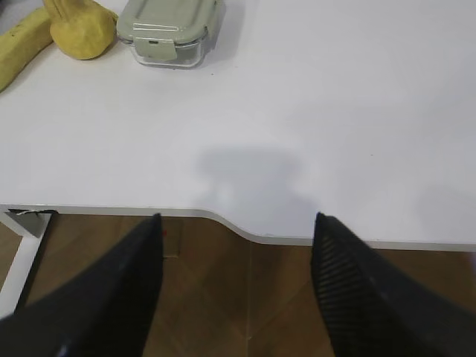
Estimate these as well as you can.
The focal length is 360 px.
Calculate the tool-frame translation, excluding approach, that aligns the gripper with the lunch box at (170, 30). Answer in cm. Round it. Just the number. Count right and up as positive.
(-6, 4)
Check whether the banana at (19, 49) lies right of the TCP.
nope
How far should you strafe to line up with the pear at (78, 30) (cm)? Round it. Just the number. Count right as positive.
-17
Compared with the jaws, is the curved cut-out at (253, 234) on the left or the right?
right
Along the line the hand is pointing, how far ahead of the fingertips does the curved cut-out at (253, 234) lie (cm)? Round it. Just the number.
17
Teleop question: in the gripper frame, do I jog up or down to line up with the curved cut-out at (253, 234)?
down
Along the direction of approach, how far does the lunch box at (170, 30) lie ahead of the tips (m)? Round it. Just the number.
0.32
